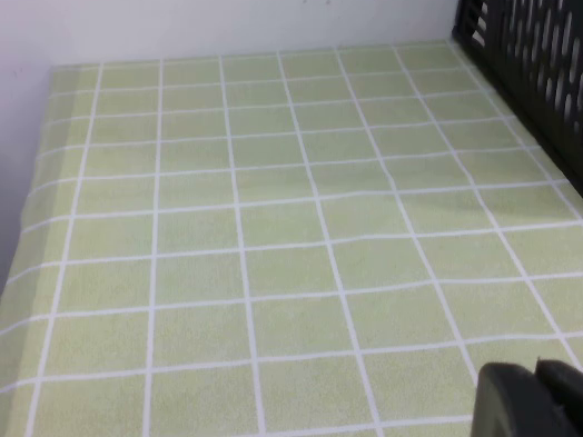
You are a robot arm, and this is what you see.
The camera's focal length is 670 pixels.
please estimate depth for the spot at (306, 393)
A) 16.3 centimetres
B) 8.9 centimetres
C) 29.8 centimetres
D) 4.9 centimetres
C) 29.8 centimetres
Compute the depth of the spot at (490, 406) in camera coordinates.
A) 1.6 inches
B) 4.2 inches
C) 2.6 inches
B) 4.2 inches
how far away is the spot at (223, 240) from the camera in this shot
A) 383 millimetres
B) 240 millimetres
A) 383 millimetres
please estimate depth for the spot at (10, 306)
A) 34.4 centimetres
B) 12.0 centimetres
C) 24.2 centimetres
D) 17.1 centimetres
A) 34.4 centimetres
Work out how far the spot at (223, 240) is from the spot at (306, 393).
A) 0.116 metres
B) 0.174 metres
A) 0.116 metres
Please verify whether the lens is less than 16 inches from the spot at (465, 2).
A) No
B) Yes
A) No
